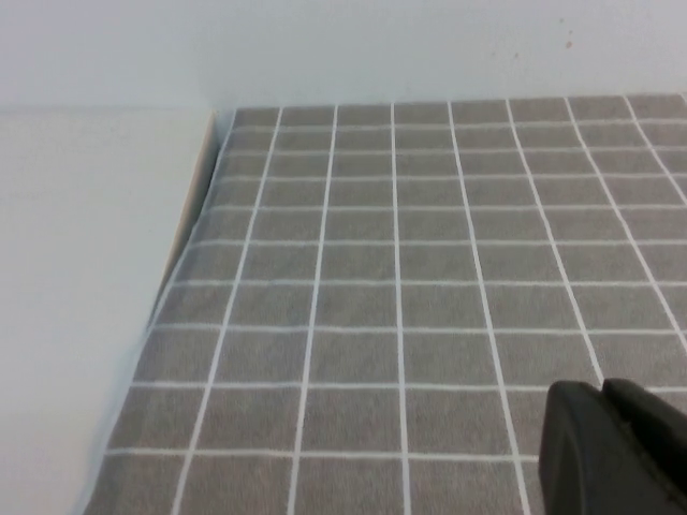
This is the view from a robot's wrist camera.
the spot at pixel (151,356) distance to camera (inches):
14.0
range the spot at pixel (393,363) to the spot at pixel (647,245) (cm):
19.3
